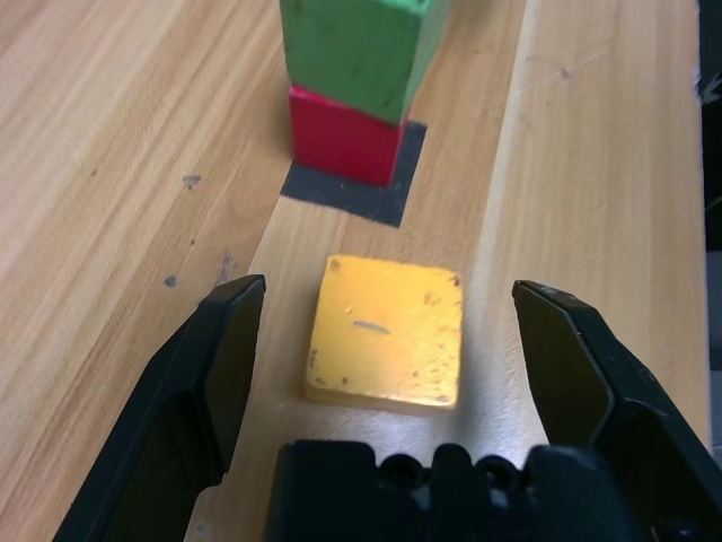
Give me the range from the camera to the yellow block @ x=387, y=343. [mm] 116
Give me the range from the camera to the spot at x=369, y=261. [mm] 125
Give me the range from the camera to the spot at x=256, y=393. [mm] 144
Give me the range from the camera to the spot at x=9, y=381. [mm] 140
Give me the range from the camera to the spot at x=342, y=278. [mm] 122
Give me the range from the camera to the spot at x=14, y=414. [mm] 136
